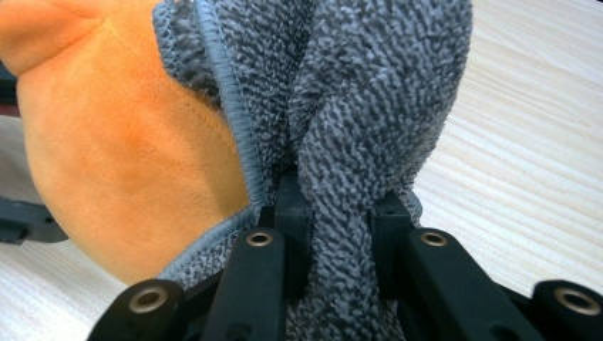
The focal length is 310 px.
Estimate the distance between the camera and the cloth at (370, 85). Measure in mm. A rough figure will do. 71 mm
The toy at (121, 142) — depth (mm)? A rough figure will do. 107 mm
Estimate the distance between the camera and pixel (80, 132). Measure in mm. A rough figure will do. 107 mm
